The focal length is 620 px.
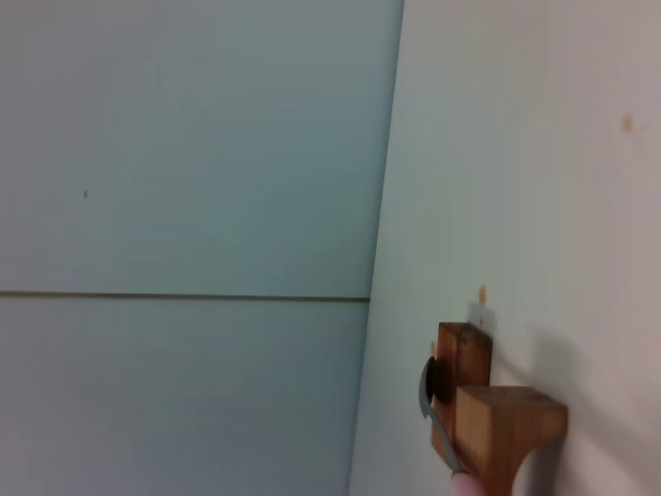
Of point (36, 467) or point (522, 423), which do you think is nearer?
point (522, 423)

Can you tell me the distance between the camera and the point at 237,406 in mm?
511

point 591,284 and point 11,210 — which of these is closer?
point 591,284

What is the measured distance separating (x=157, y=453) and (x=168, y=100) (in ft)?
0.919

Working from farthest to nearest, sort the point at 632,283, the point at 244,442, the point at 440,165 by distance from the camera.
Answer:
the point at 244,442 > the point at 440,165 > the point at 632,283

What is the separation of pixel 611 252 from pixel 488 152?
4.19 inches

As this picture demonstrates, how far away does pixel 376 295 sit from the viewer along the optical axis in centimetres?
48.7

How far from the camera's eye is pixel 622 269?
191mm

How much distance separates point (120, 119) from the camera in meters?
0.442

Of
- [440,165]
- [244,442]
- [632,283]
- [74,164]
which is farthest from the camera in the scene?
[244,442]

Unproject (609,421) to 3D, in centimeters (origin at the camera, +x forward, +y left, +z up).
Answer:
(19.4, -8.4, -5.3)

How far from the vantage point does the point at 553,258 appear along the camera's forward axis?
23.1 centimetres

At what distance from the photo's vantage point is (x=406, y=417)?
1.314 ft

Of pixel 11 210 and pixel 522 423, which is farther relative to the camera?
pixel 11 210

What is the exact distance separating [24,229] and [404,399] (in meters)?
0.293

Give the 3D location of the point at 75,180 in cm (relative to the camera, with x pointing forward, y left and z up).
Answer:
(44.8, 18.6, 4.9)

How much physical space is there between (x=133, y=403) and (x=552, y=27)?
1.346ft

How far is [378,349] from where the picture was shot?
1.555ft

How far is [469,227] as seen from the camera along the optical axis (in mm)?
309

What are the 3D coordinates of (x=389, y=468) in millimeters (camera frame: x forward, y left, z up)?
(434, -36, -151)

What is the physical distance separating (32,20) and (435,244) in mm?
305

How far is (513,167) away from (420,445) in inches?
7.30

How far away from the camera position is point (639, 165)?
18.5 cm
